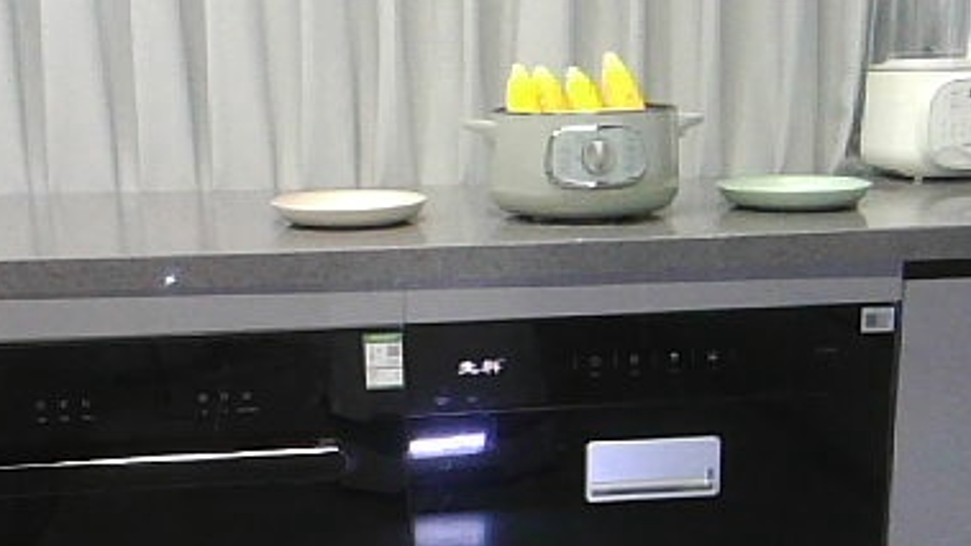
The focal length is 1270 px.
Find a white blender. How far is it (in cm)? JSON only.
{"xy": [941, 83], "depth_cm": 186.3}
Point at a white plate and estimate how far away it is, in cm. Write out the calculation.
Location: (331, 206)
Endpoints: (275, 208), (418, 208)
Apparent size = 418 - 275 = 143 px
Real size ≈ 17.5 cm
Depth = focal length * real size / apparent size = 1270 * 17.5 / 143 = 155.4 cm
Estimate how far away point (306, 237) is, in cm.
149.2
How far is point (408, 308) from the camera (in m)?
1.433
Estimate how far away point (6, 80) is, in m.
1.937
